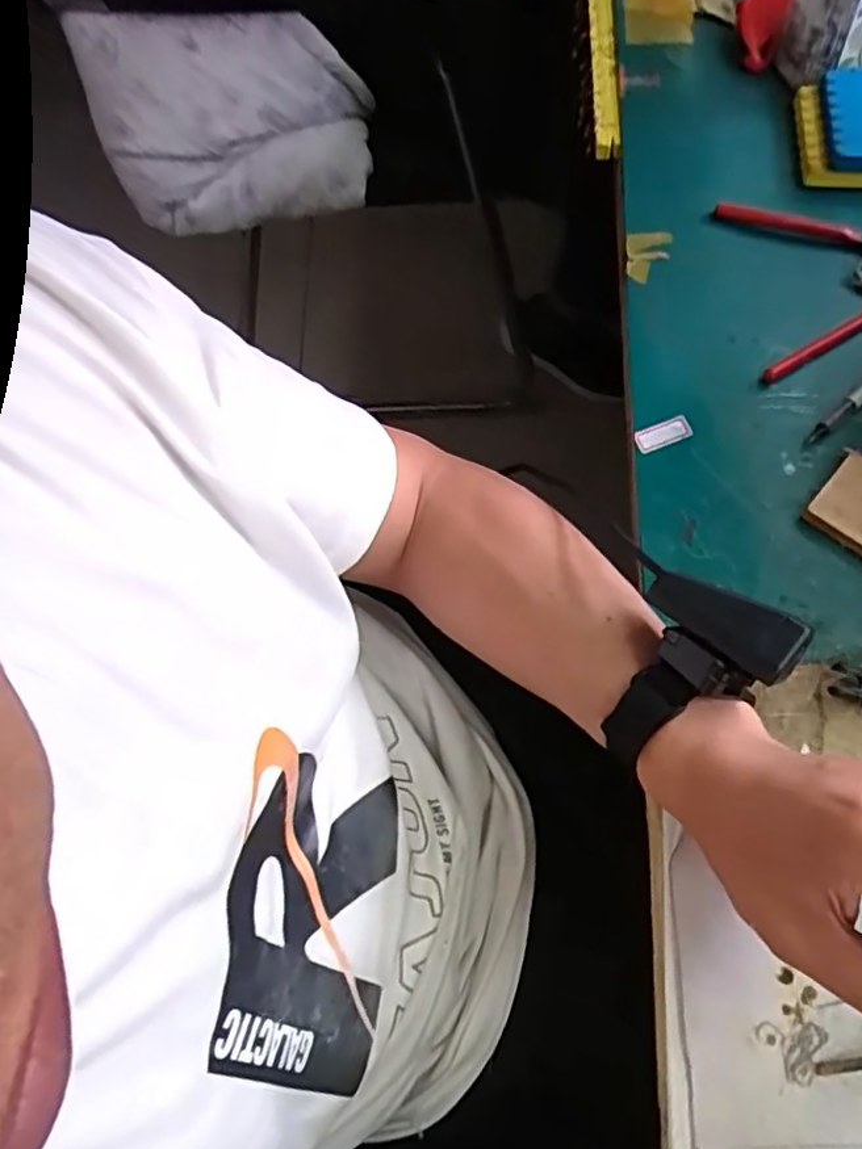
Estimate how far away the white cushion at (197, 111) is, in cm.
69.9
